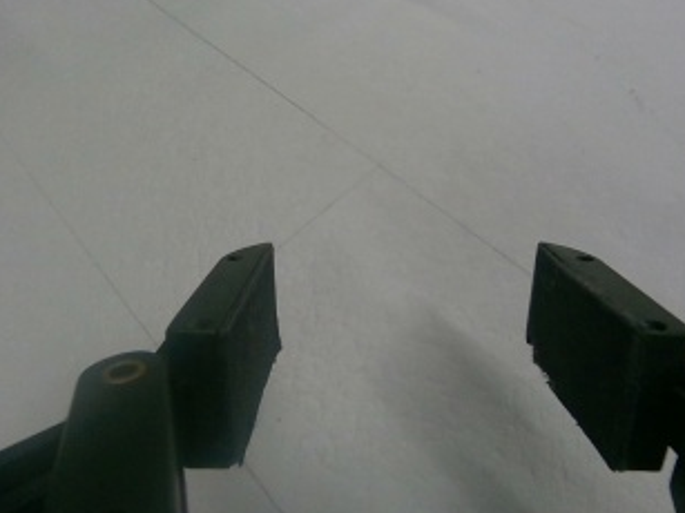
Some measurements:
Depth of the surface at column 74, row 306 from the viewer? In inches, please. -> 6.2 inches.
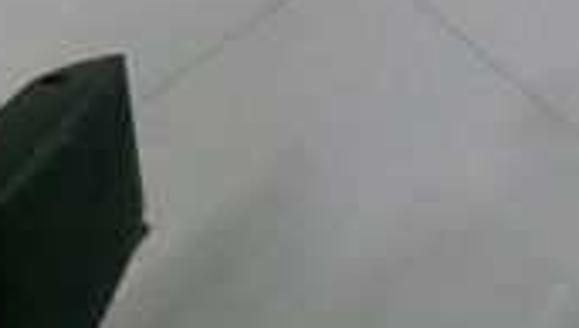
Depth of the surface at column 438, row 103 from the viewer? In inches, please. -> 5.1 inches.
